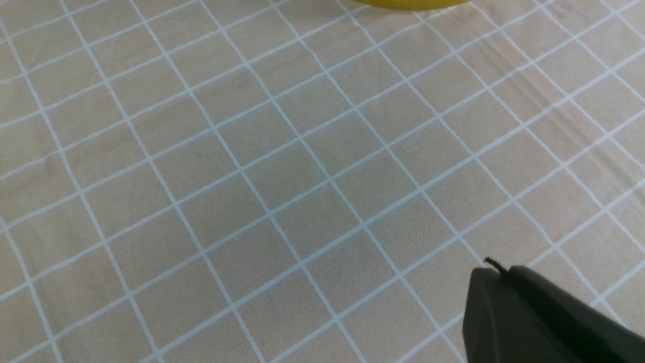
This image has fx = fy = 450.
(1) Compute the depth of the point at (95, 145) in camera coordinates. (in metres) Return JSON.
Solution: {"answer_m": 0.315}
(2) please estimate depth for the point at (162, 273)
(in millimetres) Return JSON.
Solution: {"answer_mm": 281}
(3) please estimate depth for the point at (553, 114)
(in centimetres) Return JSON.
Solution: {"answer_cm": 35.1}
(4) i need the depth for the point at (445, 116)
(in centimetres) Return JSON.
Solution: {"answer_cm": 34.5}
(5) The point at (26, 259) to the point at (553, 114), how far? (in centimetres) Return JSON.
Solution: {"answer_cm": 37.8}
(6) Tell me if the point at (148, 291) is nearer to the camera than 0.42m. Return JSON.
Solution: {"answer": true}
